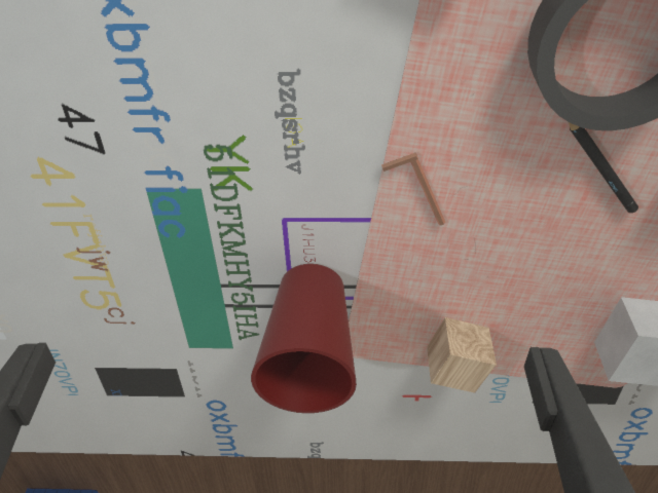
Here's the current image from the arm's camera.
Checking: how far is the hex key @ [422, 180] from my camera right now?
=> 15.6 inches
Is the cup @ [308, 329] less than 40 inches from the camera?
=> Yes
How far does the camera sit from the spot at pixel [345, 156]?
=> 15.5 inches
Can you tell how far the pen @ [604, 167] is from the camera?
=> 15.0 inches
Compute the depth of the spot at pixel [243, 171] in camera coordinates.
=> 15.9 inches
In terms of distance from the camera, does the spot at pixel [647, 72] exceed the spot at pixel [14, 182]?
=> No
Depth to the spot at pixel [23, 110], please.
=> 15.0 inches
